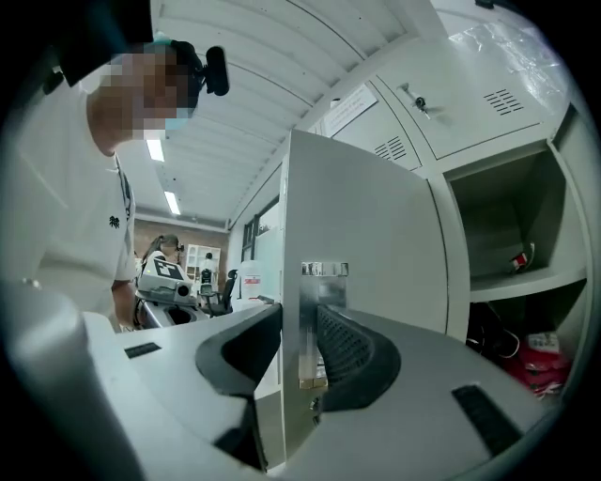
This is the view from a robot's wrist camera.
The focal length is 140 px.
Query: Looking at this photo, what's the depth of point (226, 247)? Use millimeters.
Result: Roughly 4382 mm.
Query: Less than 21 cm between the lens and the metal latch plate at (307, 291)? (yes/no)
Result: Yes.
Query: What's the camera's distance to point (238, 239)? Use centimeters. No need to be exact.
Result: Roughly 410 cm.
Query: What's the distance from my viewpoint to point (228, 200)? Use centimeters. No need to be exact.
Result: Roughly 327 cm.
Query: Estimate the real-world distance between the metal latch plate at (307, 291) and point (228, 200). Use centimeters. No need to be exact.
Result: Roughly 376 cm.
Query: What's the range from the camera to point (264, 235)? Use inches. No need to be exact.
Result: Roughly 117 in.
